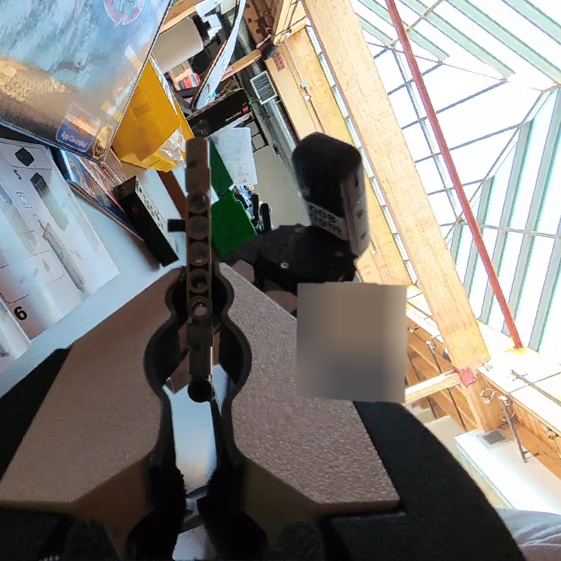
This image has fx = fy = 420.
Q1. how far away is pixel [171, 239] from the camera in this shot
In millimetres, please. Leave out the unit.
A1. 530

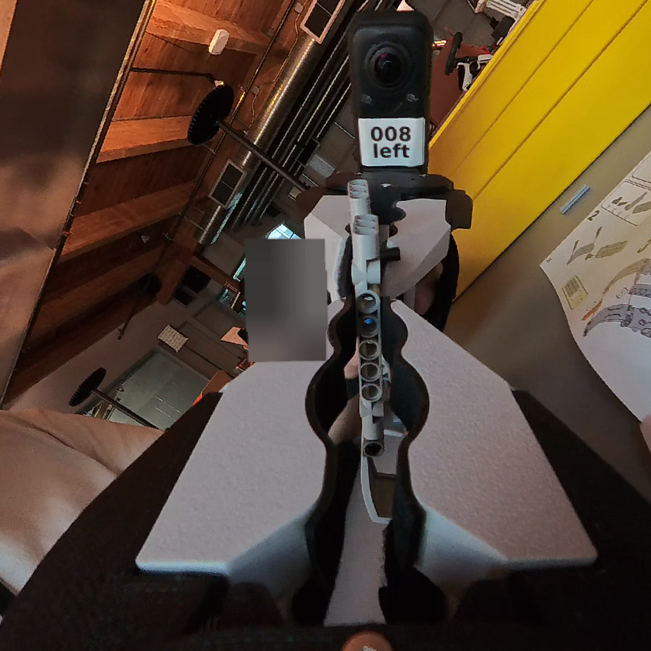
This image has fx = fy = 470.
Q2. how far away is pixel [168, 577] from the camera in this shot
In millimetres, please. Leave out the unit.
A2. 64

